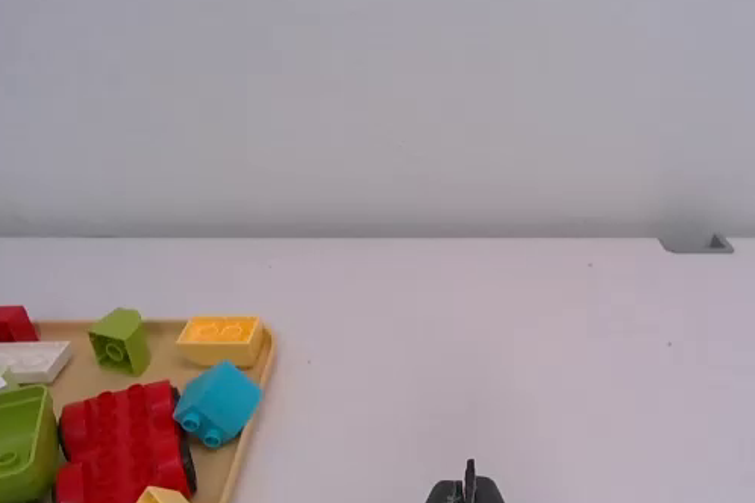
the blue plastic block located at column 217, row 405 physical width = 4 centimeters
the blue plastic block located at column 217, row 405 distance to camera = 33 centimeters
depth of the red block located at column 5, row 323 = 39 centimeters
